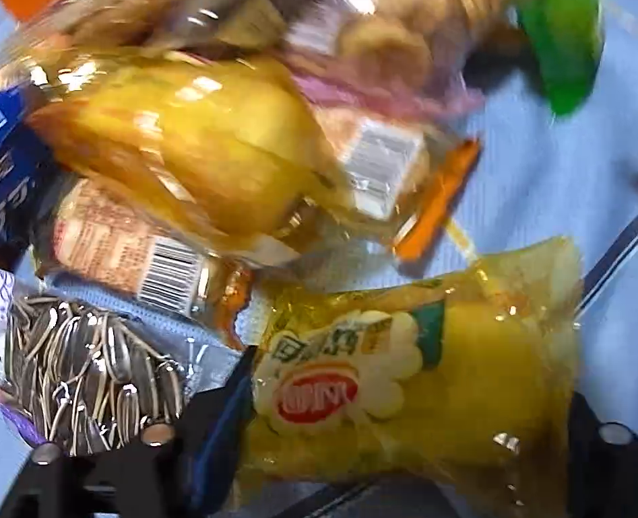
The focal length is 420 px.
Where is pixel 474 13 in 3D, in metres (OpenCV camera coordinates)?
(0.044, -0.075, 0.103)

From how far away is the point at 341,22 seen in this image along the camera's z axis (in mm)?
104

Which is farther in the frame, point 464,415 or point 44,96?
point 44,96

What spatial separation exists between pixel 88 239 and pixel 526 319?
0.14 metres

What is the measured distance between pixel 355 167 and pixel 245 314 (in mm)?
59

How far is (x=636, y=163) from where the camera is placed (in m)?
0.12

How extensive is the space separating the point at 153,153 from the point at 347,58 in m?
0.06

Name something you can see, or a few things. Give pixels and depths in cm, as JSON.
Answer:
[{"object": "yellow cake packet", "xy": [424, 383], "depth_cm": 8.1}]

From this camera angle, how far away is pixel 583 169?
127 mm

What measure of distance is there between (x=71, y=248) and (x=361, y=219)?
0.355 ft

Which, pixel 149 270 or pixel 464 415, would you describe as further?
pixel 149 270

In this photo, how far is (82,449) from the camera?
12.9 cm

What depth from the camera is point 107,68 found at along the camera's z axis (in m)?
0.10

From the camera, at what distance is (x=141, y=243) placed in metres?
0.13

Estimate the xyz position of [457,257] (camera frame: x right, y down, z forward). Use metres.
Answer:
(0.044, 0.000, 0.128)

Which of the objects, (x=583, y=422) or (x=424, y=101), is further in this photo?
(x=424, y=101)

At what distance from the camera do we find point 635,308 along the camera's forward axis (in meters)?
0.11

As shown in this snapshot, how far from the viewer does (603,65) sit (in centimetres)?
13.5
